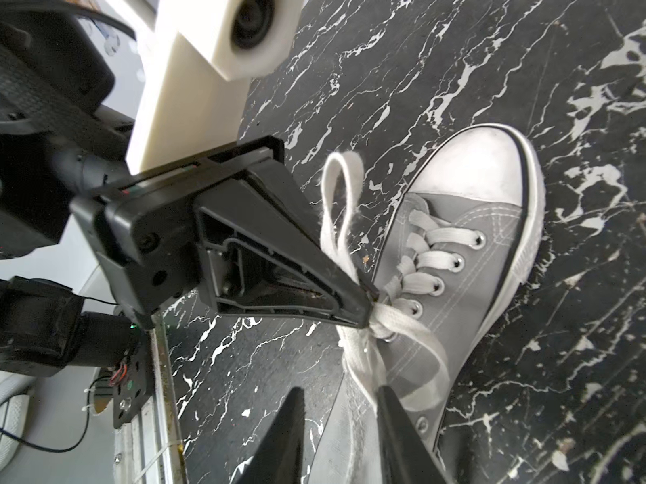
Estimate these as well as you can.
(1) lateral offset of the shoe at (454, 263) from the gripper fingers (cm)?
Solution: 5.4 cm to the right.
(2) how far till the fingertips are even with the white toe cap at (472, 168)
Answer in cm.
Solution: That'd be 10.1 cm.
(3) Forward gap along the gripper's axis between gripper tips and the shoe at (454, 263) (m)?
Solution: About 0.063 m, forward only.
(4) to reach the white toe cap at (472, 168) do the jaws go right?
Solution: yep
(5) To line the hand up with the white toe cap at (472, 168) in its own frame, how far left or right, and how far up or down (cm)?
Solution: You'd move 7.1 cm to the right and 5.4 cm up.
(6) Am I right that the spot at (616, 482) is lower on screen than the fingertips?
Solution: Yep.
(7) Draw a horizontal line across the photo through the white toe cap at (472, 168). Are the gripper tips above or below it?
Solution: In the photo, the gripper tips are below the white toe cap at (472, 168).
